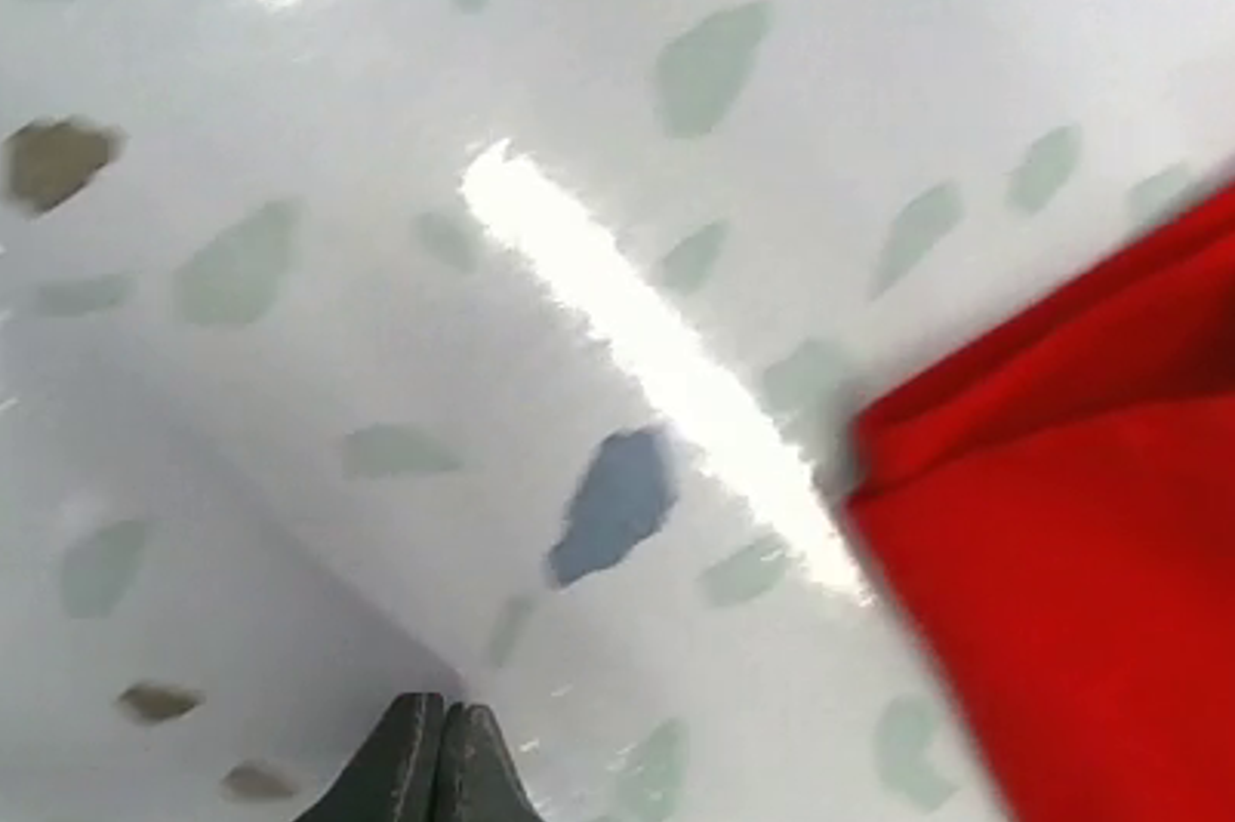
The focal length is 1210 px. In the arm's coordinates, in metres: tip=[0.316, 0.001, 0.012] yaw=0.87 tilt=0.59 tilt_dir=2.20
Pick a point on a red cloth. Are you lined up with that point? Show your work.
Red cloth: pixel (1171, 512)
Spot straight below the gripper: (440, 718)
Error right in the picture ≈ 0.096 m
Error up in the picture ≈ 0.025 m
Picture right, in the arm's axes = (cos(yaw), sin(yaw)) = (cos(0.87), sin(0.87)) = (0.645, 0.764)
Picture up, in the arm's axes = (-sin(yaw), cos(yaw)) = (-0.764, 0.645)
Move = error right × picture right + error up × picture up = 0.096 × (0.645, 0.764) + 0.025 × (-0.764, 0.645) = (0.043, 0.089) m
Target = tip + move = (0.316, 0.001) + (0.043, 0.089) = (0.359, 0.090) m
Distance to move = √(0.043² + 0.089²) = 0.099 m
Lined up (within 0.02 m)? 0.099 ≥ 0.02, so no
